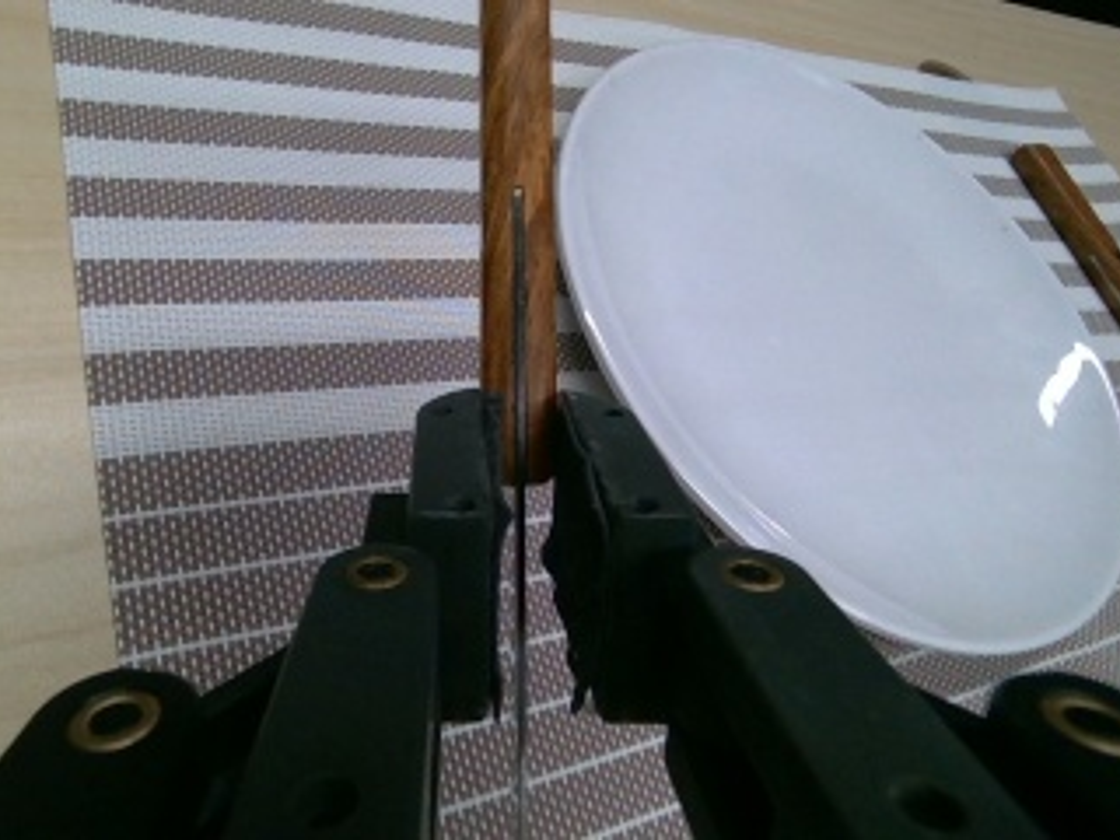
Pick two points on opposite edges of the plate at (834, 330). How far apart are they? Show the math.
Actual span ≈ 19.6 cm
Edge pixels: (598, 79), (1095, 611)
Apparent span = √((1095 − 598)² + (611 − 79)²) = 728 px
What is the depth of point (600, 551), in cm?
8.0
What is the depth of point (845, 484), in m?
0.203
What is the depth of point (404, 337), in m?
0.179
